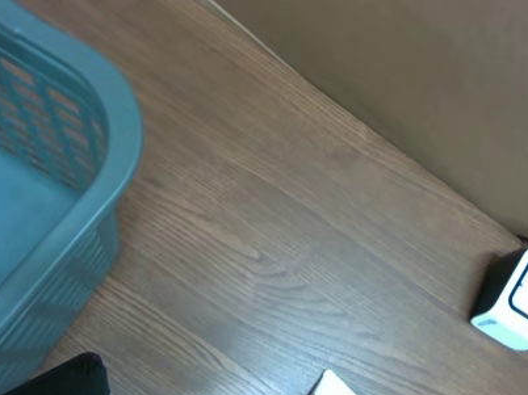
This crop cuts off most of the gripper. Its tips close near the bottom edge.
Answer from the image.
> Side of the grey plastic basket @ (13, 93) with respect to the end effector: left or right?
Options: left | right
left
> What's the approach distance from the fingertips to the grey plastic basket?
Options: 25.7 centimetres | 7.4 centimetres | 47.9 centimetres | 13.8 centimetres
25.7 centimetres
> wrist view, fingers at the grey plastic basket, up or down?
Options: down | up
up
